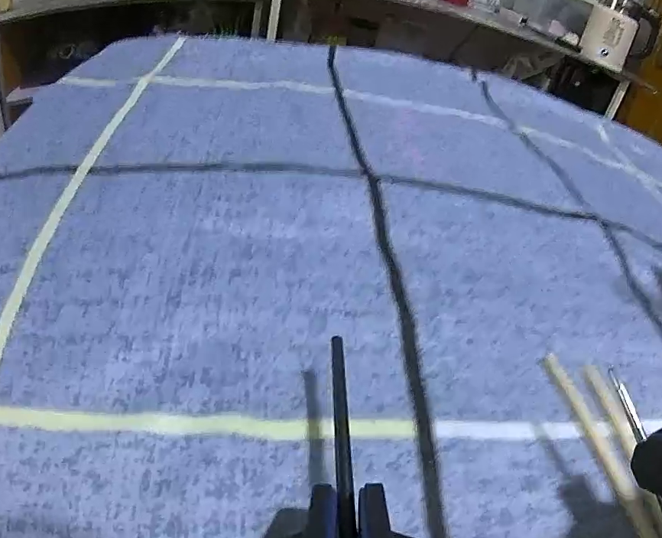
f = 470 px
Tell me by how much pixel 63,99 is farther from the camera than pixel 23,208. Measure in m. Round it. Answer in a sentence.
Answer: Pixel 63,99 sits deeper in the scene than pixel 23,208, by 0.11 m.
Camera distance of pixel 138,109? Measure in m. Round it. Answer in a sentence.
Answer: In this image, the depth of pixel 138,109 is roughly 0.31 m.
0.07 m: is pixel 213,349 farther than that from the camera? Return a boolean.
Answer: True
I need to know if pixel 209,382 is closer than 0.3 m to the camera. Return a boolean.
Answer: True
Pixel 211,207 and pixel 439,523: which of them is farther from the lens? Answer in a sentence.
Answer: Of pixel 211,207 and pixel 439,523, the camera is farther from pixel 211,207.
